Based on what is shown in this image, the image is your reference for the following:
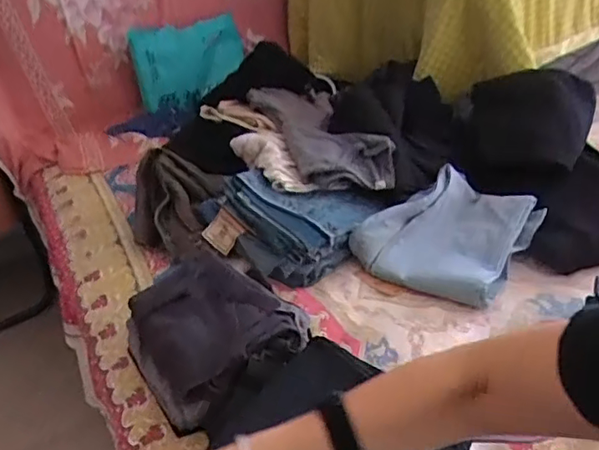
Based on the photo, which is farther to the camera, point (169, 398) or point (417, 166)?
point (417, 166)

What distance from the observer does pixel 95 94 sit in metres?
1.463

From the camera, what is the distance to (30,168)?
1.358 m

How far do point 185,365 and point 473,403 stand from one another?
16.07 inches

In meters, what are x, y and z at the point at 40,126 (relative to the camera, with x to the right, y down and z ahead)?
(-0.704, -0.267, 1.505)

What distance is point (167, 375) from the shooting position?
718mm

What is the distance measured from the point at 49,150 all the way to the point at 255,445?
3.840 feet

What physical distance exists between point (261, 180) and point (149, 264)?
0.835 feet

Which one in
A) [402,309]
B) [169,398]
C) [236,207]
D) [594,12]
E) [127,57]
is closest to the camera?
[169,398]

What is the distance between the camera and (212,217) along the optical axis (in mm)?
1003

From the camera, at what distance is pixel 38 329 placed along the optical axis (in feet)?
5.149

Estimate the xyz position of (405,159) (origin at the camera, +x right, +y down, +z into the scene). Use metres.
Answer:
(0.199, -0.123, 1.036)

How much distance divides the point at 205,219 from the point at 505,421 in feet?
2.296

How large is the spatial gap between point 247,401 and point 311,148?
54.9 cm

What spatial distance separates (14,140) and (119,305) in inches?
32.86

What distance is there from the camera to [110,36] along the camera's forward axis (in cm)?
148.1

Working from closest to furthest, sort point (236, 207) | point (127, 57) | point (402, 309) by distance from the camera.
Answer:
point (402, 309)
point (236, 207)
point (127, 57)

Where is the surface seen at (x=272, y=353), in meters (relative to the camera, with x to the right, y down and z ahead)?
(-0.034, 0.164, 0.709)

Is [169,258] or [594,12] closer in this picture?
[169,258]

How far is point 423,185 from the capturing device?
3.394 feet

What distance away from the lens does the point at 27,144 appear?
1.474 metres

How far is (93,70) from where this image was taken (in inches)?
56.60

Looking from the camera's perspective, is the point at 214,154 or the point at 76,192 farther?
the point at 214,154
